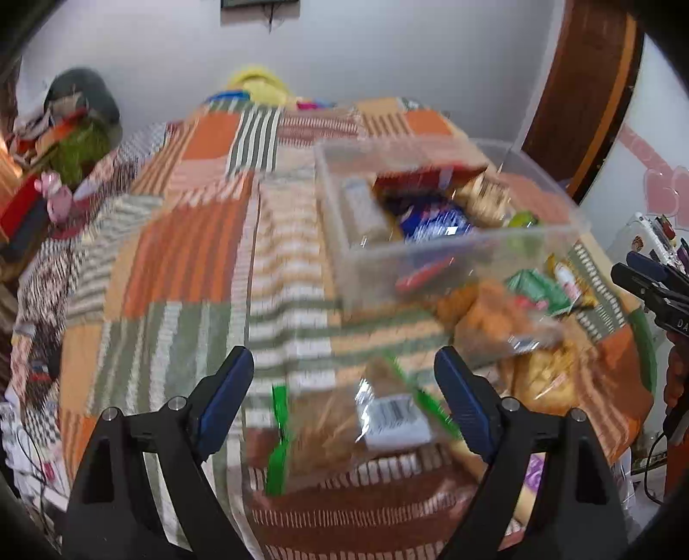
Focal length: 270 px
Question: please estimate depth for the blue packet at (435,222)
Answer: 20.3 cm, roughly.

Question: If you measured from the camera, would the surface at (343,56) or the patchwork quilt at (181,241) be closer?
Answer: The patchwork quilt at (181,241) is nearer.

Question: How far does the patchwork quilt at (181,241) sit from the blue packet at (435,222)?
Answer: Just about 27.4 cm.

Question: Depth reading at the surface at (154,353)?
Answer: Roughly 17.9 cm from the viewpoint.

